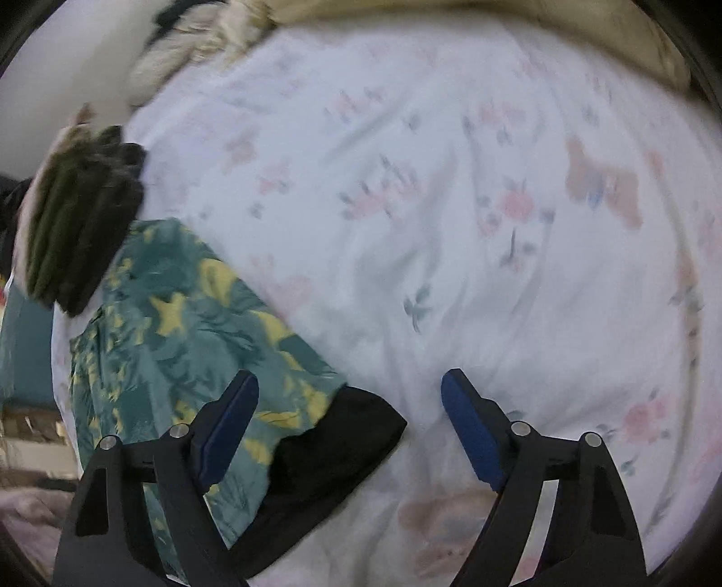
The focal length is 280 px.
What's the distance from my viewpoint to the spot at <310, 182>? (Unit: cm)
=> 18.1 centimetres
Estimate depth: the spot at <415, 138>. (Unit: cm)
=> 15.8 centimetres
Let me check the distance from the spot at <415, 138> to the spot at <310, 182>. (Unit: cm)
=> 7.8 centimetres
is the spot at <557, 137> nearer to camera compared to the spot at <204, 389>
=> yes
